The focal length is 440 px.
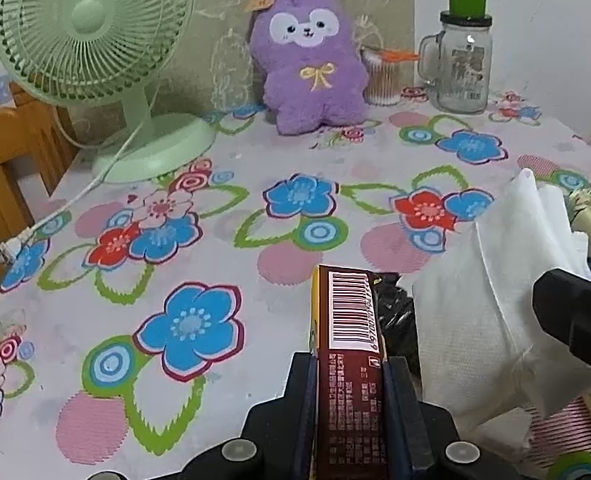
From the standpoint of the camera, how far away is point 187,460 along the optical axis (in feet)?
0.75

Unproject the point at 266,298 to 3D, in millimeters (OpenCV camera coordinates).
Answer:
(-22, 43, 327)

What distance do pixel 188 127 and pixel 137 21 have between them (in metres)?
0.20

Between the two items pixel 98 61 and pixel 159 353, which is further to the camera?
pixel 98 61

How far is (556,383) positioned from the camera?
0.11 m

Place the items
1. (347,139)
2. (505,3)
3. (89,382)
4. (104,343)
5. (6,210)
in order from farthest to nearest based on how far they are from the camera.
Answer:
1. (6,210)
2. (505,3)
3. (347,139)
4. (104,343)
5. (89,382)

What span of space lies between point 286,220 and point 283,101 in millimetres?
206

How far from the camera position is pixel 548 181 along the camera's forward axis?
41.2cm

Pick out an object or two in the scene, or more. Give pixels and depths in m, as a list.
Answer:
- white cloth [491,319]: 0.118 m
- table [211,211]: 0.432 m
- brown packet [349,374]: 0.113 m

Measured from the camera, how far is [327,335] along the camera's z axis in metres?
0.12

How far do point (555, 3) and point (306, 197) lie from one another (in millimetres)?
611

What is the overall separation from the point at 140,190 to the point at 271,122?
211mm

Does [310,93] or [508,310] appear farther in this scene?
[310,93]

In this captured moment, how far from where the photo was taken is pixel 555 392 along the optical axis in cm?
10.9

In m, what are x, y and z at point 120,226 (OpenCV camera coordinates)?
(-0.182, -0.014, 0.433)

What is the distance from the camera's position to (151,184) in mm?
498

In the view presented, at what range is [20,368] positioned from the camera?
0.959 ft

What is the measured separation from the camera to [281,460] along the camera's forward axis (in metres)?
0.07
